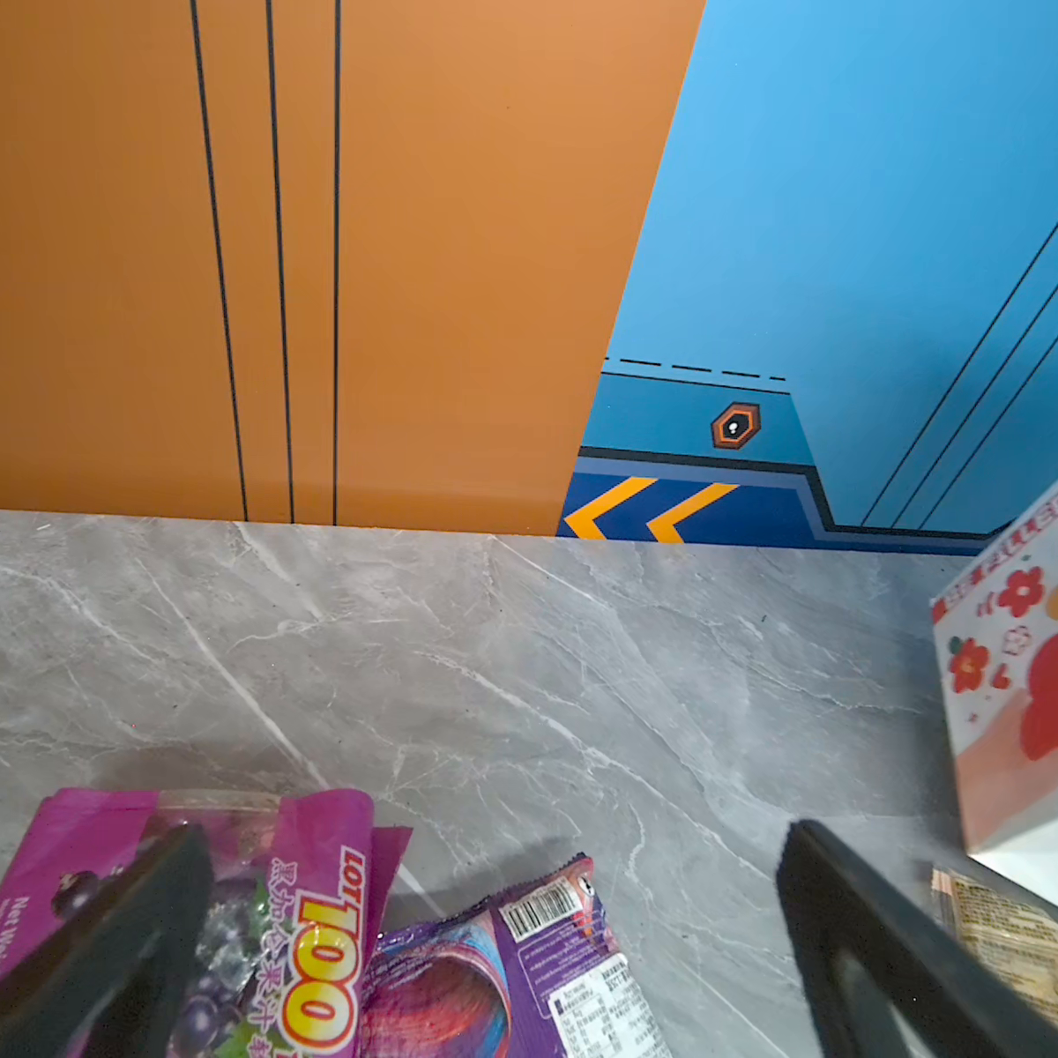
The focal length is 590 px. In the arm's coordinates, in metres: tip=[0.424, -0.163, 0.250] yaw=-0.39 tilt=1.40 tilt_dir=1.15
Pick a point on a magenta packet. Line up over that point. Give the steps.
Magenta packet: pixel (303, 861)
Where the gripper would land: below the image
Error right in the image ≈ -0.045 m
Error up in the image ≈ 0.071 m
Image right, in the arm's axes = (cos(yaw), sin(yaw)) = (cos(-0.39), sin(-0.39)) = (0.925, -0.380)
Image up, in the arm's axes = (-sin(yaw), cos(yaw)) = (0.380, 0.925)
Move = error right × image right + error up × image up = -0.045 × (0.925, -0.380) + 0.071 × (0.380, 0.925) = (-0.015, 0.083) m
Goal = tip + move = (0.424, -0.163) + (-0.015, 0.083) = (0.409, -0.080) m
Distance to move = √((-0.015)² + 0.083²) = 0.084 m
Lined up before moving (within 0.02 m)? 0.084 ≥ 0.02, so no
